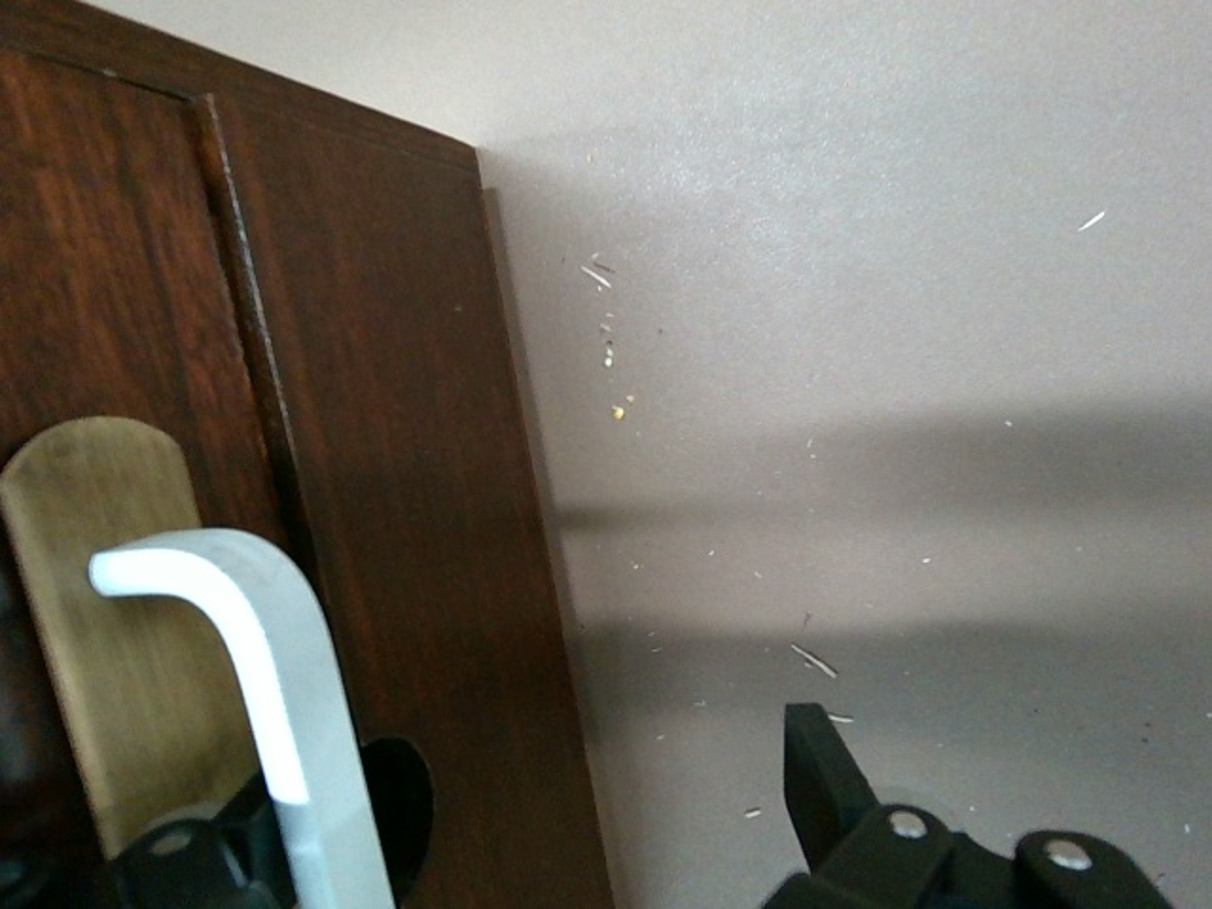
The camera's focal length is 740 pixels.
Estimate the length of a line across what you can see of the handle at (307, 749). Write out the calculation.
Real size ≈ 6.8 cm
Endpoints: (167, 533), (385, 868)
Size in the image = √((385 - 167)² + (868 - 533)²) = 400 px
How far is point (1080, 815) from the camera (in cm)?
22.0
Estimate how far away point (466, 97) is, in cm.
24.0
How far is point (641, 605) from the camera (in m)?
0.257
